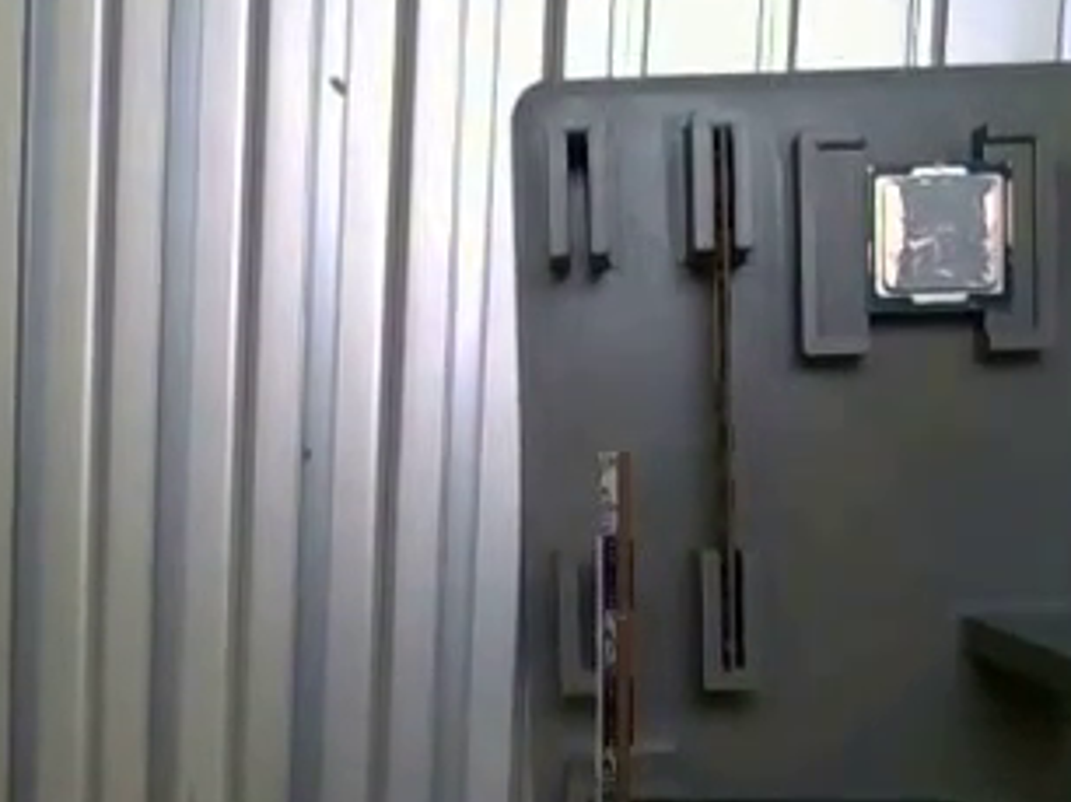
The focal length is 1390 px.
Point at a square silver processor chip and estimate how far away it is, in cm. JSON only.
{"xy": [939, 215], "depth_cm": 34.4}
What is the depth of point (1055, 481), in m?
0.36
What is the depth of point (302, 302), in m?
0.37
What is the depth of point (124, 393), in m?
0.37
